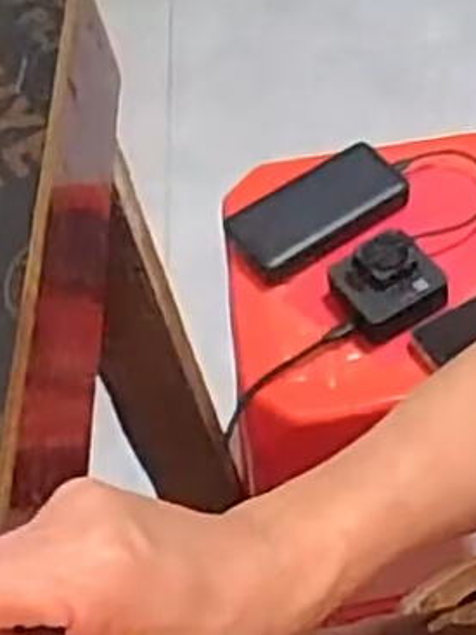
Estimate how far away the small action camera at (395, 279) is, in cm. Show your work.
Opposite edges: (343, 314), (430, 257)
Actual size ~ 8.6 cm
Size in the image = sqrt((430 - 343)**2 + (314 - 257)**2) = 104 px
Focal length ~ 1010 px
Distance from the camera = focal length * actual size / size in the image = 1010 * 8.6 / 104 = 83.5 cm
